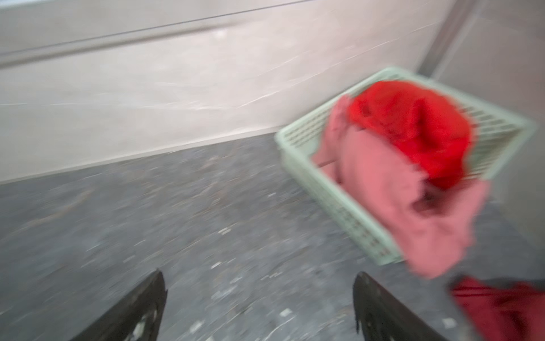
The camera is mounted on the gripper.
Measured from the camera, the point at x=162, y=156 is 45.4 centimeters away.
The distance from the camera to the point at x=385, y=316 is 7.5 centimeters.
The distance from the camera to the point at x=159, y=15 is 30.0 centimeters.
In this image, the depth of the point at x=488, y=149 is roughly 36.3 centimeters.
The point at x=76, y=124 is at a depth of 40.6 centimeters.
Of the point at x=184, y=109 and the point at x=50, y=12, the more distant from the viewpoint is the point at x=184, y=109.
